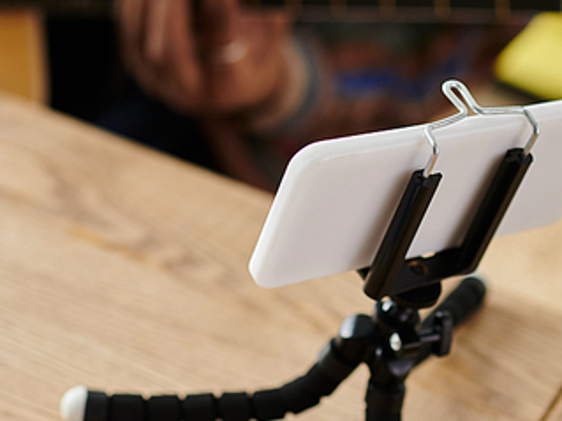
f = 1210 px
1. farther from camera: the tripod leg @ [222, 406] than the white smartphone?
a: Yes b: No
a: Yes
2. What is the depth value of the spot at [465, 416]?
a: 955 mm b: 500 mm c: 1822 mm d: 3477 mm
b: 500 mm
3. Where along the depth axis is the spot at [152, 259], counting from the camera?
a: 564 mm b: 314 mm
a: 564 mm
